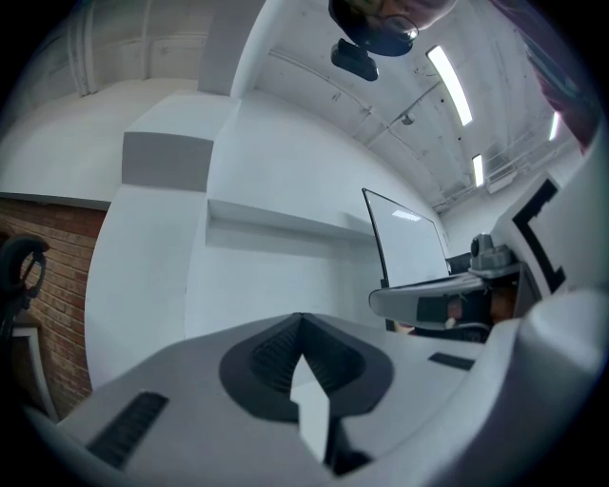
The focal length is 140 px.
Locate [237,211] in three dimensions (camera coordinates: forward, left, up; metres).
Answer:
(0.627, 0.311, 0.142)

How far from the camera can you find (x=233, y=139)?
0.70m

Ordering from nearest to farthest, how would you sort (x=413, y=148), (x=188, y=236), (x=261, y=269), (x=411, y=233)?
(x=188, y=236) → (x=261, y=269) → (x=411, y=233) → (x=413, y=148)

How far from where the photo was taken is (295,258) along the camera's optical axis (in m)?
0.80

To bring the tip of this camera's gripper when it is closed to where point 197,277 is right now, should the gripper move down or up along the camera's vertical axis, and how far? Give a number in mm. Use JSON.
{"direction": "down", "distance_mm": 87}

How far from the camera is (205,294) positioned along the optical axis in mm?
527

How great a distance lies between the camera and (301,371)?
577 mm

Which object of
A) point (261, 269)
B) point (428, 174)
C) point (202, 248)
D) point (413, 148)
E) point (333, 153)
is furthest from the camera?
point (428, 174)

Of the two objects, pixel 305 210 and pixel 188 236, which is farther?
pixel 305 210

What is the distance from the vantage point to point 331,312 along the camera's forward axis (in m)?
0.79

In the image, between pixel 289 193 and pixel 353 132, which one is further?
pixel 353 132

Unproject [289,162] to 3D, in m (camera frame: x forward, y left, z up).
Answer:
(0.852, 0.093, 0.516)

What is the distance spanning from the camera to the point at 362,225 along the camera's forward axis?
96.2 cm

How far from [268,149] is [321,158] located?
45.7cm

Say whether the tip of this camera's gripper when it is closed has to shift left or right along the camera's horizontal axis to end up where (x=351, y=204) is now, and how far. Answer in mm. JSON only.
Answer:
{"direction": "right", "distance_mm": 338}

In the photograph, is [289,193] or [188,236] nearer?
[188,236]

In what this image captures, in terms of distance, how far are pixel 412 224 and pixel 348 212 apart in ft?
1.92

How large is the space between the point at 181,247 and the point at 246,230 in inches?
14.06

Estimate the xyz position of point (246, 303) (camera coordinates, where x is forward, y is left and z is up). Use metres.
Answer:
(0.599, 0.260, -0.282)

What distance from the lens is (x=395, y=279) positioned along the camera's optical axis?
68.2cm

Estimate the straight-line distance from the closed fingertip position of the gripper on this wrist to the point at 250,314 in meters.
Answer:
0.61

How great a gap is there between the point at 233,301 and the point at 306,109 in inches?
85.10

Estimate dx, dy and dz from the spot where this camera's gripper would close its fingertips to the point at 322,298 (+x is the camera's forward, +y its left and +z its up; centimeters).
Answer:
(68.1, -9.5, -27.0)

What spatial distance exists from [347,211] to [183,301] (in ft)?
3.20

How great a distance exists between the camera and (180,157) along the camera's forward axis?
0.39m

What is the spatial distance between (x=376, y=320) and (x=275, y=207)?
1042 mm

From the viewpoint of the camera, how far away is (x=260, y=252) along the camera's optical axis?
71.8 centimetres
